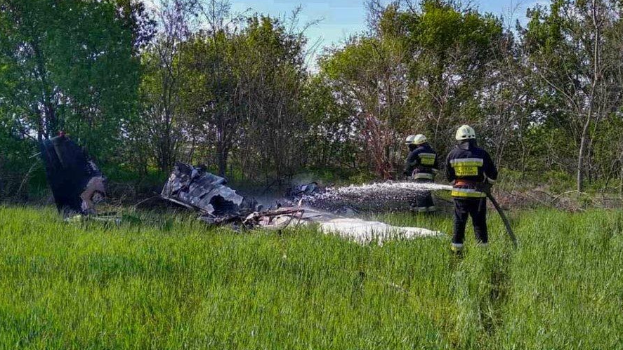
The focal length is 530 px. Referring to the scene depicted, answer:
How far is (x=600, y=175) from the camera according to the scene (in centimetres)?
1734

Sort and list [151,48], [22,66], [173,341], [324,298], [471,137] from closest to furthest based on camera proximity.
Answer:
[173,341], [324,298], [471,137], [22,66], [151,48]

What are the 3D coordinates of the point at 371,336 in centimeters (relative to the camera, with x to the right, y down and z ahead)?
(39, 103, 332)

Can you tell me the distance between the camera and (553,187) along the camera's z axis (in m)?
14.7

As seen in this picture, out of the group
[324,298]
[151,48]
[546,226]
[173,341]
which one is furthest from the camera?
[151,48]

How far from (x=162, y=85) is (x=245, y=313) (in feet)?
36.0

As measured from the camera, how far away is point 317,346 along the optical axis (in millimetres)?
3204

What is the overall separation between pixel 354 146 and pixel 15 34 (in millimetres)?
9158

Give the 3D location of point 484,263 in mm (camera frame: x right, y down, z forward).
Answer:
(1925, 982, 5720)

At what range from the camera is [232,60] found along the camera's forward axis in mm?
14234

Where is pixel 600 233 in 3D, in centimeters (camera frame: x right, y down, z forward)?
(453, 93, 800)

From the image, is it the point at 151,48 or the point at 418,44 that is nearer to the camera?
the point at 151,48

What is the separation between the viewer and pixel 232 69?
14.3 metres

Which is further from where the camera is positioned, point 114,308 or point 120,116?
point 120,116

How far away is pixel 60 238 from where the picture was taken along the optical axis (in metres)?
6.34

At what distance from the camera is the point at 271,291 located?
4.43 meters

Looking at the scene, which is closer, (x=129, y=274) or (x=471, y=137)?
(x=129, y=274)

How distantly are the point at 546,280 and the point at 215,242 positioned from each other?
3.73 m

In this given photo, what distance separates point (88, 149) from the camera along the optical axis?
11992mm

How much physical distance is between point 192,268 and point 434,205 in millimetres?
6579

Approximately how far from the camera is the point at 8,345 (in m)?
3.13

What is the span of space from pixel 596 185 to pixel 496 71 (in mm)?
4873

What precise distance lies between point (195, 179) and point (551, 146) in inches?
526
